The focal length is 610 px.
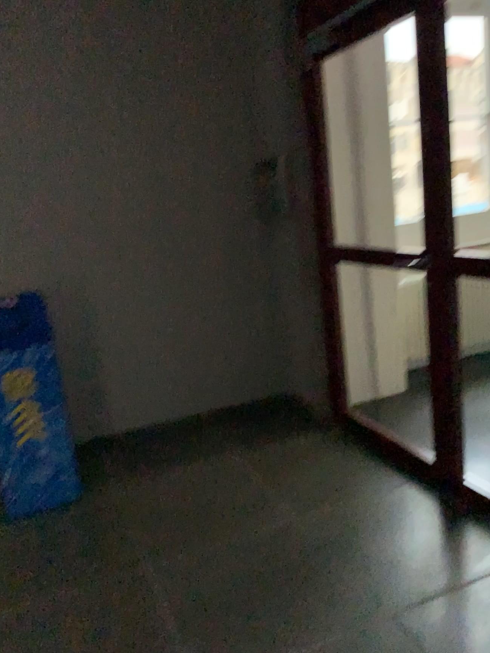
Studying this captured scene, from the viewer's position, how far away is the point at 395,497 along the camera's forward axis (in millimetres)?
2783

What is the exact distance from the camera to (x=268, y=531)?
8.61 ft

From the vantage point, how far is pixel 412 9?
93.5 inches

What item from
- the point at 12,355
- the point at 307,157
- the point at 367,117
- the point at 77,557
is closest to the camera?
the point at 77,557

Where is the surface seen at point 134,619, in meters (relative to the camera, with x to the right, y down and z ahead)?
(-0.39, 1.05, 2.16)

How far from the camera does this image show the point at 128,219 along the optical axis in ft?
11.9

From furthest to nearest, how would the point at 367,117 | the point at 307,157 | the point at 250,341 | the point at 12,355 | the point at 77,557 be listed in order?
the point at 250,341 > the point at 367,117 > the point at 307,157 > the point at 12,355 > the point at 77,557

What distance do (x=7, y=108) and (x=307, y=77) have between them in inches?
64.3

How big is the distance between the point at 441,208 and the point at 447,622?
5.07ft

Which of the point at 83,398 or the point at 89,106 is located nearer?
the point at 89,106

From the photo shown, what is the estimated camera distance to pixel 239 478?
318 centimetres

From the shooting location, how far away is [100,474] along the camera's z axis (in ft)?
11.1

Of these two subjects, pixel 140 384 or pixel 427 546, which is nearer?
pixel 427 546

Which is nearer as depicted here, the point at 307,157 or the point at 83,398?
the point at 307,157

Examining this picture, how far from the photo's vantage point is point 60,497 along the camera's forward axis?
10.0ft

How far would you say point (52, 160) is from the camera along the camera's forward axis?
11.3 ft

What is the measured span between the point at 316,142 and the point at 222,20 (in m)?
1.01

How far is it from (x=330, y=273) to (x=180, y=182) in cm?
107

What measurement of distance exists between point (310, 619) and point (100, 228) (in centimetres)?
245

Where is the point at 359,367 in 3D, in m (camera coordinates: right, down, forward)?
(0.75, 0.27, 3.95)

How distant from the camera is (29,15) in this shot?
327cm

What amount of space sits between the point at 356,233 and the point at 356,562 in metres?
2.14

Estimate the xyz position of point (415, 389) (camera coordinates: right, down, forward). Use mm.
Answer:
(1215, 451, 4294)
